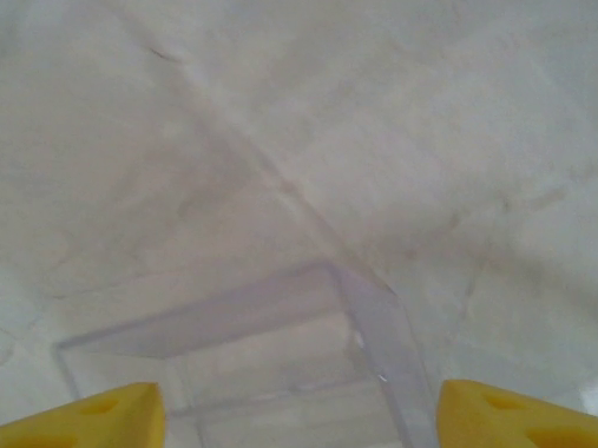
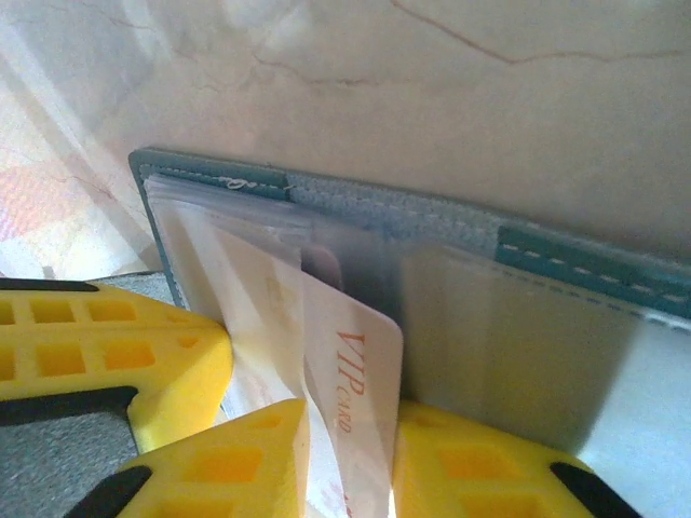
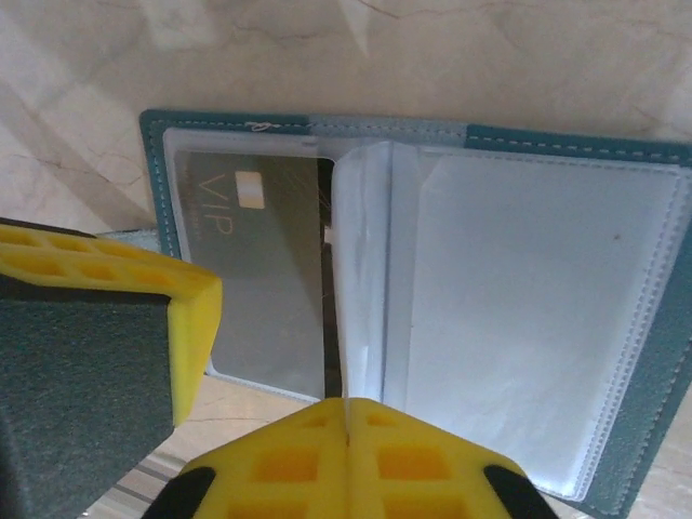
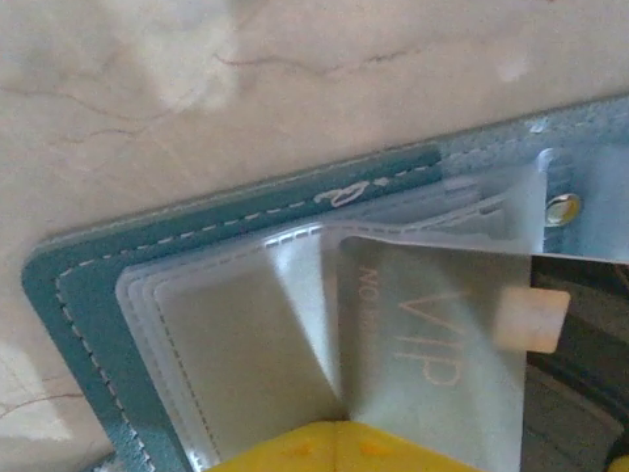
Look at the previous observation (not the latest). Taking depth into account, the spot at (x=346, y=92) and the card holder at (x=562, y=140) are 55 mm apart.
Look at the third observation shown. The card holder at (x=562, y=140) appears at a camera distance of 99 mm.
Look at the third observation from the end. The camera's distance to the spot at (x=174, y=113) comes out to 98 mm.
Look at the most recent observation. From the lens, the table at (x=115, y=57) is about 59 mm away.
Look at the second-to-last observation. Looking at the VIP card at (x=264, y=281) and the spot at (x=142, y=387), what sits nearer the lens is the spot at (x=142, y=387).
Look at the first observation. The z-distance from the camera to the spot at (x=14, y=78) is 238 mm.
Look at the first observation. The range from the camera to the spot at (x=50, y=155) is 232 mm.
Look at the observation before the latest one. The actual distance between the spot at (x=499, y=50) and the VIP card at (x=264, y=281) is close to 94 mm.
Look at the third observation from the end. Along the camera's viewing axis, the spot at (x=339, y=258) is 76 mm out.
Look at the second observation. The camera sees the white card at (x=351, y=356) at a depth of 76 mm.
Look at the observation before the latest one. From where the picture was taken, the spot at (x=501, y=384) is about 127 mm away.
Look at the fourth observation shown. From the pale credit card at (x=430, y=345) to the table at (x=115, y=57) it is 59 mm.
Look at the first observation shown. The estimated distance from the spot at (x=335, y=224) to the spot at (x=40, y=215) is 157 mm.
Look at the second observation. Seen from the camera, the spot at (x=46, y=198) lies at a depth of 183 mm.
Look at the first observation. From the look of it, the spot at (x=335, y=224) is 183 mm from the camera.
